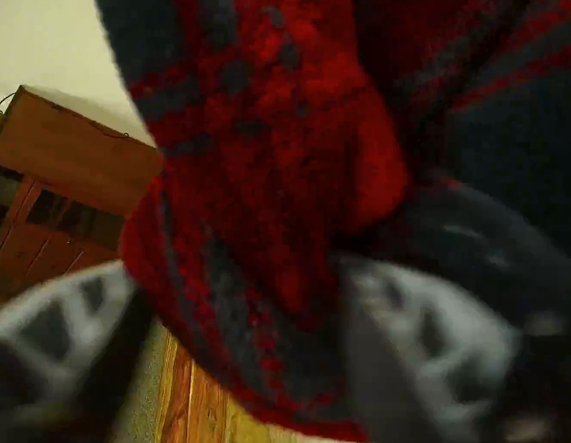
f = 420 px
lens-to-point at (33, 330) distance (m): 0.08
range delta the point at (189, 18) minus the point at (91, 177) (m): -1.78
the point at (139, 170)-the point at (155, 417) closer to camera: point at (155, 417)
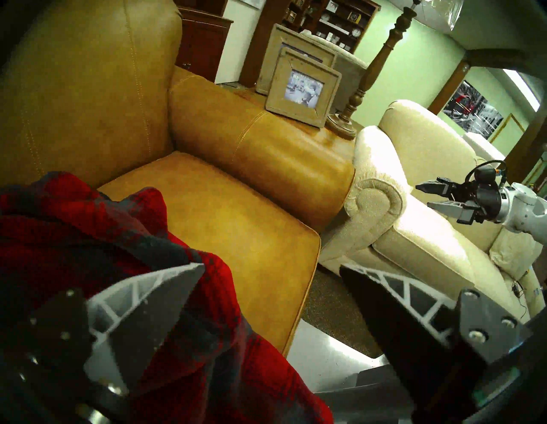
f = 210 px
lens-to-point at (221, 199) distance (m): 0.51
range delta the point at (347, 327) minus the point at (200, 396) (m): 0.82
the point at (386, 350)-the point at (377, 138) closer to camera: point at (386, 350)
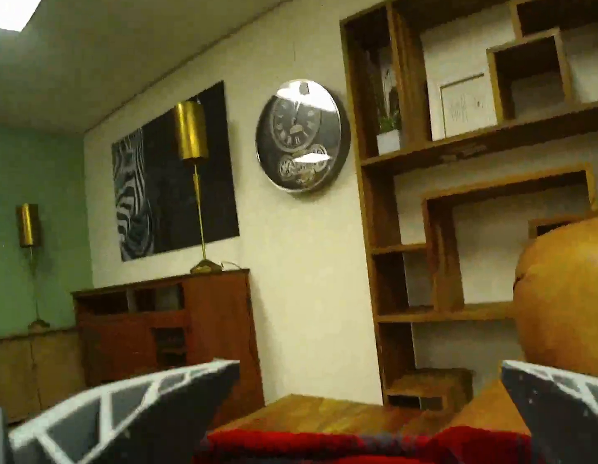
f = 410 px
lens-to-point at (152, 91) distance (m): 3.27
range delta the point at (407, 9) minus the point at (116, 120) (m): -2.03
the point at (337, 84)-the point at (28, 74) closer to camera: point at (337, 84)
